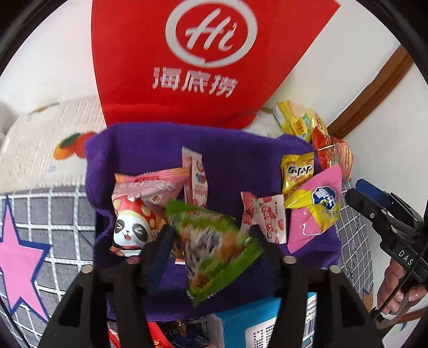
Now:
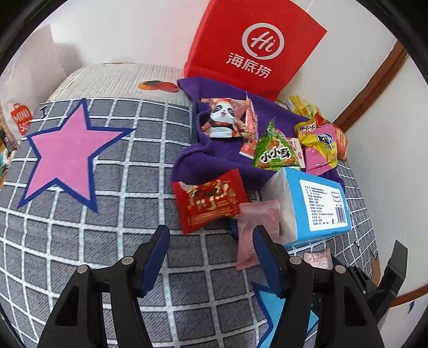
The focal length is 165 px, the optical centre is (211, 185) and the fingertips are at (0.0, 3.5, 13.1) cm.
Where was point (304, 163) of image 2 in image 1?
[285, 235]
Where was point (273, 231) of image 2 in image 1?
out of view
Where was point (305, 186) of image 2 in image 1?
[253, 333]
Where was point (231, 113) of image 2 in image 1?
[138, 234]
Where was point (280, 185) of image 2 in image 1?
[217, 335]
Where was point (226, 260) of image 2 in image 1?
out of view
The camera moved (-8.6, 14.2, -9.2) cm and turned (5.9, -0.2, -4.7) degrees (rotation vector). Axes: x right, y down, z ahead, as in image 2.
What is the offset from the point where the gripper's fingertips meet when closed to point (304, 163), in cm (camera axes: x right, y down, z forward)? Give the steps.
Match in image 1: (285, 235)
Lens distortion: too large to triangulate
Estimated depth ≈ 28.7 cm
Right of the camera ≈ 18.5 cm
Down from the camera ≈ -4.5 cm
Offset = (right, down, depth) − fingertips = (18.5, -4.5, 28.7) − (0.0, 3.5, 13.1) = (18.5, -8.0, 15.6) cm
Between the fingers? no
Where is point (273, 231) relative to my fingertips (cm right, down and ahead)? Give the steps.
Match in image 1: out of view, so can't triangulate
Estimated depth ≈ 16.1 cm
Right of the camera ≈ 6.6 cm
Down from the camera ≈ 4.8 cm
Offset = (right, down, depth) − fingertips = (6.6, 4.8, 16.1) − (0.0, 3.5, 13.1) = (6.6, 1.3, 3.0) cm
Between the fingers? no
